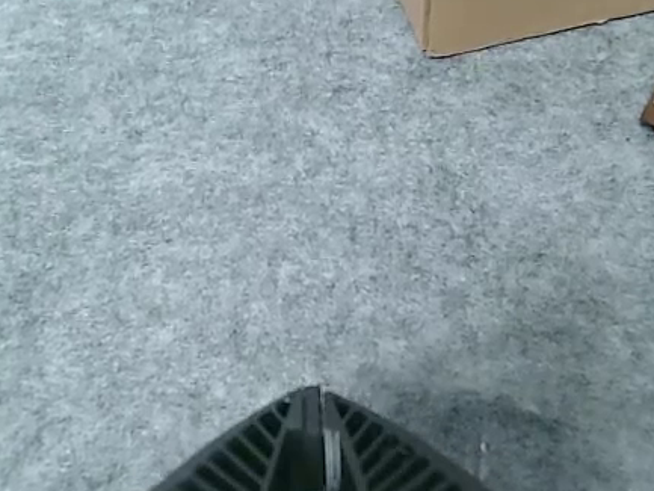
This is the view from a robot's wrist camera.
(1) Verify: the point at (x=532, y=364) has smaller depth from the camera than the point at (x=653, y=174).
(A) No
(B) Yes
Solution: B
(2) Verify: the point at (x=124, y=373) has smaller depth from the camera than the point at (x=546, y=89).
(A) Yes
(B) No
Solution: A
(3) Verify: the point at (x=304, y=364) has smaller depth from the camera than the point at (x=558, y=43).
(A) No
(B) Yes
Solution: B
